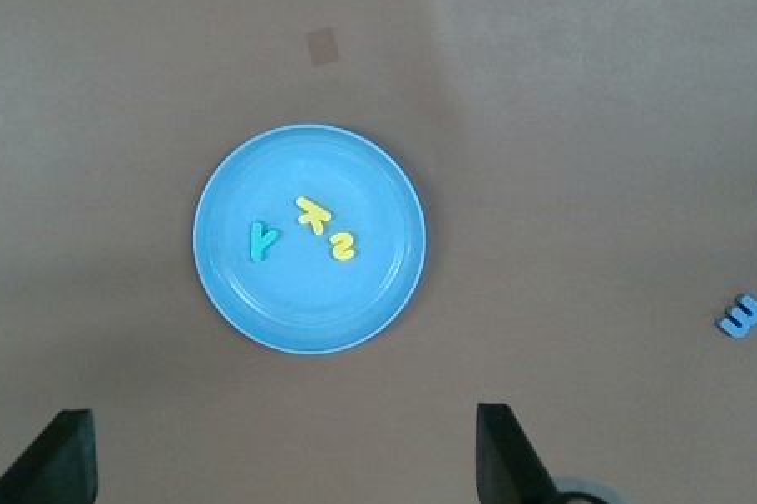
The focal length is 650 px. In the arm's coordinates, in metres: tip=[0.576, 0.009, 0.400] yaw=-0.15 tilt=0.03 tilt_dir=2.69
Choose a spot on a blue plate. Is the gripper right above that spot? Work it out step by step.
Blue plate: at (308, 238)
Spot straight below the gripper: (332, 210)
Error right in the image ≈ -0.022 m
Error up in the image ≈ -0.025 m
Image right, in the arm's axes = (cos(yaw), sin(yaw)) = (cos(-0.15), sin(-0.15)) = (0.989, -0.149)
Image up, in the arm's axes = (-sin(yaw), cos(yaw)) = (0.149, 0.989)
Move = error right × image right + error up × image up = -0.022 × (0.989, -0.149) + (-0.025) × (0.149, 0.989) = (-0.025, -0.021) m
Goal = tip + move = (0.576, 0.009) + (-0.025, -0.021) = (0.551, -0.012) m
Distance to move = √((-0.025)² + (-0.021)²) = 0.033 m
Lined up (within 0.02 m)? 0.033 ≥ 0.02, so no
